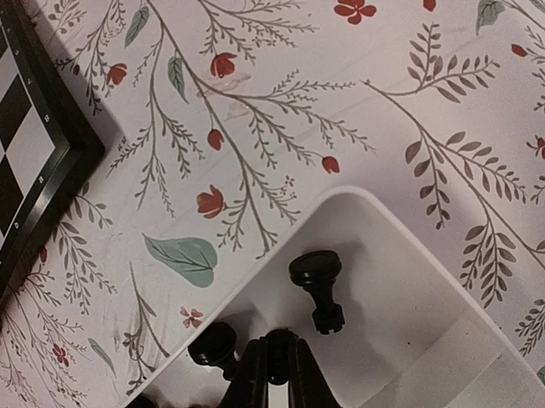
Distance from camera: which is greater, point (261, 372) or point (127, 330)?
Point (127, 330)

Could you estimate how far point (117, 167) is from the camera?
About 0.113 metres

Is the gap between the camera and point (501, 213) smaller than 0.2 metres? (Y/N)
Y

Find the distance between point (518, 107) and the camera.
About 0.092 metres

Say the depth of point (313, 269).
About 0.089 metres

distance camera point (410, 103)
About 0.099 metres

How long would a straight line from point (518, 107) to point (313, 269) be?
About 0.115 metres

